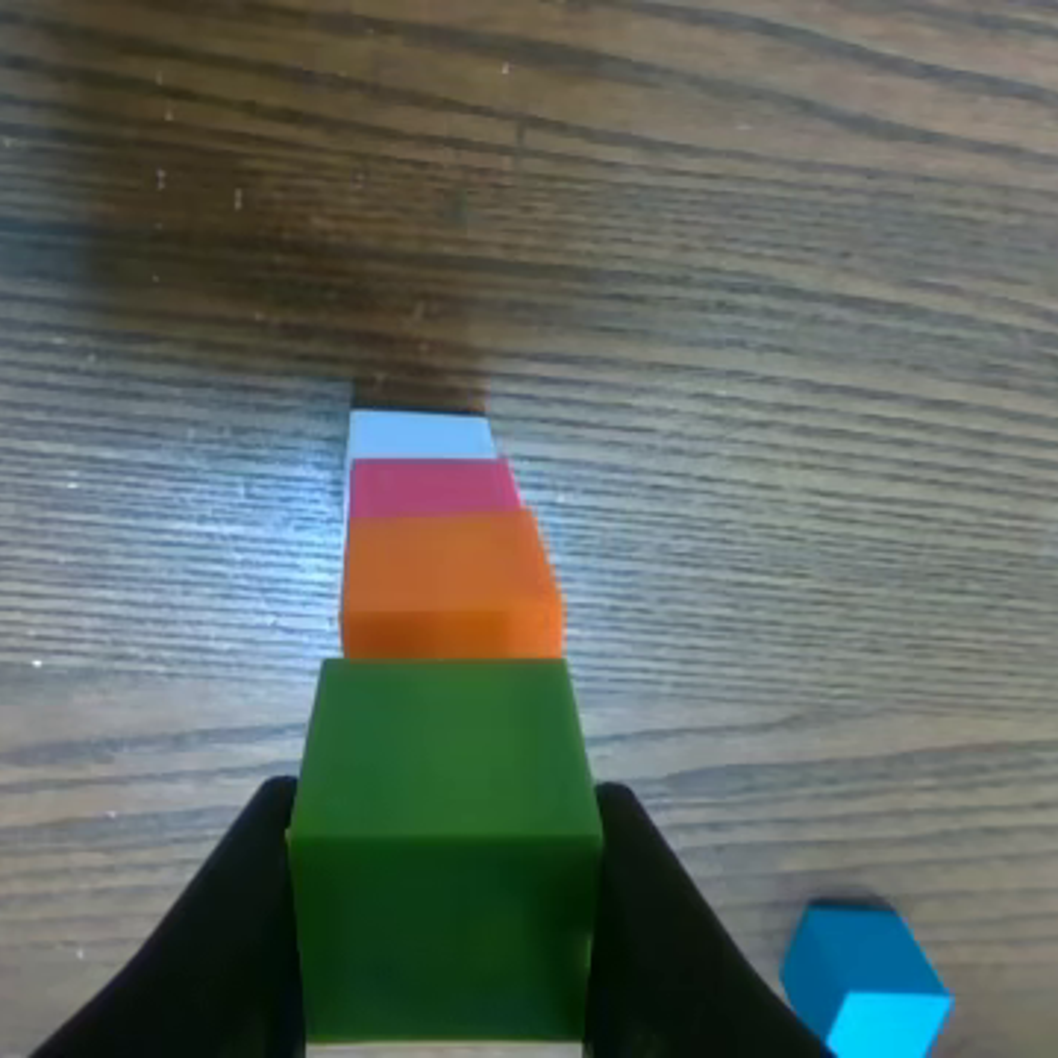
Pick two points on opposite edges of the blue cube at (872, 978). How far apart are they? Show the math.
Real size: about 3.6 cm
Edge pixels: (783, 978), (938, 978)
Apparent size = 938 - 783 = 155 px
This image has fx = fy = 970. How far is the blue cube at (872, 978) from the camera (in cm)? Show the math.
Depth = focal length * real size / apparent size = 970 * 3.6 / 155 = 22.5 cm
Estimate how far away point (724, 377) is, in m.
0.18
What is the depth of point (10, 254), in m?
0.17
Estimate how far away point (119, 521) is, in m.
0.19
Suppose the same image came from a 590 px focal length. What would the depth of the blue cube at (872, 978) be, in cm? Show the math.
Depth = focal length * real size / apparent size = 590 * 3.6 / 155 = 13.7 cm
